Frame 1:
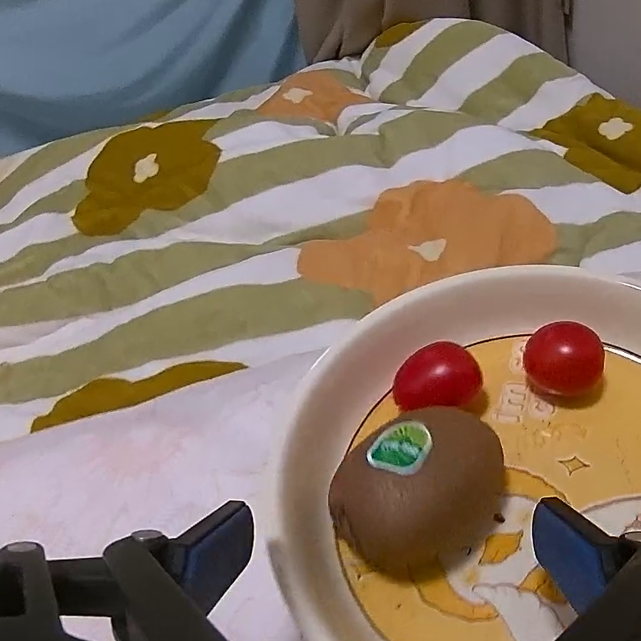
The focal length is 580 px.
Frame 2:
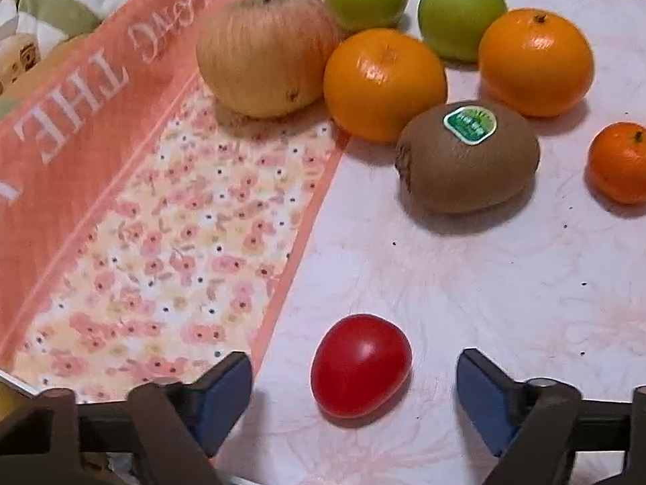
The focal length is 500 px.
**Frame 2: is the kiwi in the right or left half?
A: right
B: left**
A

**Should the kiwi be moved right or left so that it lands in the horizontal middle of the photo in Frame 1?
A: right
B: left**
B

